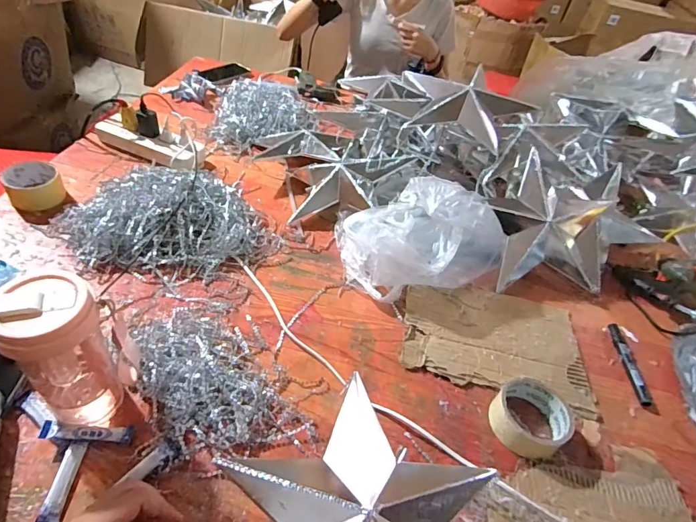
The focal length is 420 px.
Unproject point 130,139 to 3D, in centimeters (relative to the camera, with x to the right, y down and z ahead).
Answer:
(-43.9, -24.5, 82.2)

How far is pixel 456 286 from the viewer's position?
0.684m

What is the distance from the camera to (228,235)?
657 millimetres

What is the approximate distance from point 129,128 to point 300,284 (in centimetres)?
51.3

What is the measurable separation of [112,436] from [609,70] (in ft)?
4.695

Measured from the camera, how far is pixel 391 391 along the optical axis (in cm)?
54.1

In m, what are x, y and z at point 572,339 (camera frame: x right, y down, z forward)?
(0.335, 0.118, 0.646)

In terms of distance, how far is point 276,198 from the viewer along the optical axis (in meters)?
0.804

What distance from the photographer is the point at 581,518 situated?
46.0 centimetres

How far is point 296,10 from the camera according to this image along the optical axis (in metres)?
1.202

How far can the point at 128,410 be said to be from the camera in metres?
0.469

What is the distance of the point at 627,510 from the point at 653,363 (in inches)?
10.05

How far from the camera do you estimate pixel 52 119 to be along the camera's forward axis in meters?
1.789

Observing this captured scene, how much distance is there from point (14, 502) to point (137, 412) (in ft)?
0.419

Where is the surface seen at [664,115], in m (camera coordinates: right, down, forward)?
(0.808, -0.373, 1.114)

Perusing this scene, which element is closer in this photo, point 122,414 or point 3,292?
point 3,292

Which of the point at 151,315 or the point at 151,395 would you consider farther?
the point at 151,315

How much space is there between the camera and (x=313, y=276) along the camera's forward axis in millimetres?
667

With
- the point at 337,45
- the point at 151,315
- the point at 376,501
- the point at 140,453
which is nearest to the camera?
the point at 376,501

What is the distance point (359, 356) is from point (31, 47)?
76.17 inches

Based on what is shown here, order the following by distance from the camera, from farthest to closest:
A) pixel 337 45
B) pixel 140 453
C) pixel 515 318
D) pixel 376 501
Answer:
pixel 337 45
pixel 515 318
pixel 140 453
pixel 376 501

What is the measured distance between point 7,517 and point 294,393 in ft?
0.982

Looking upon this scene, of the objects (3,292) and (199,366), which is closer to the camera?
(3,292)
